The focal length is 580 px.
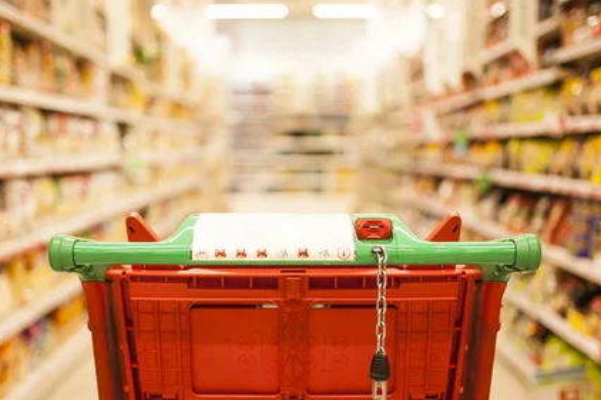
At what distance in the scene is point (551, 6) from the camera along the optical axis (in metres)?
3.61

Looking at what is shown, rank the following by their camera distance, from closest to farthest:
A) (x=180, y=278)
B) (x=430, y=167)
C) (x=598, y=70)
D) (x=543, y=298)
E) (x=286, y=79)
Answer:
(x=180, y=278)
(x=598, y=70)
(x=543, y=298)
(x=430, y=167)
(x=286, y=79)

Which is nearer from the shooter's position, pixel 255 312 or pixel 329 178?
pixel 255 312

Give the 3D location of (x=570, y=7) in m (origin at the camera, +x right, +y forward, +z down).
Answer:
(1.46, 3.23, -1.04)

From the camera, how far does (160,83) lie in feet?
20.3

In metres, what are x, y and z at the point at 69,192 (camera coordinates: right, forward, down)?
(-1.48, 3.67, -0.05)

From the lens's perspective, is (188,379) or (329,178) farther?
(329,178)

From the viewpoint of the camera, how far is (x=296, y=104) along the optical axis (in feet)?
35.8

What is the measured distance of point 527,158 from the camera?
144 inches

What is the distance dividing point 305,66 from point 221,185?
3.06 metres

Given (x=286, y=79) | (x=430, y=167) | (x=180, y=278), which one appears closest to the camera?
(x=180, y=278)

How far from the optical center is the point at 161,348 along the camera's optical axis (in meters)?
1.15

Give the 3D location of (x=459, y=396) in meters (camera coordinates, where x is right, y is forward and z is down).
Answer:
(0.32, 1.18, 0.39)

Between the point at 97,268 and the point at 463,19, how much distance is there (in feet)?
13.2

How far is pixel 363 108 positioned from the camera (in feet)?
30.7

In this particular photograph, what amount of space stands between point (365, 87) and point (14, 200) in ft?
22.3

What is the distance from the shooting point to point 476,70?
177 inches

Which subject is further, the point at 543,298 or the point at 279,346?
the point at 543,298

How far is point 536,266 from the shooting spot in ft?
3.56

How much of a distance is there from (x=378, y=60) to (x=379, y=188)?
197cm

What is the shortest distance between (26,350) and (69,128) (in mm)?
1381

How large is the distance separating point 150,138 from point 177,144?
1.28 meters

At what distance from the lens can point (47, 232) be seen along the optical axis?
126 inches
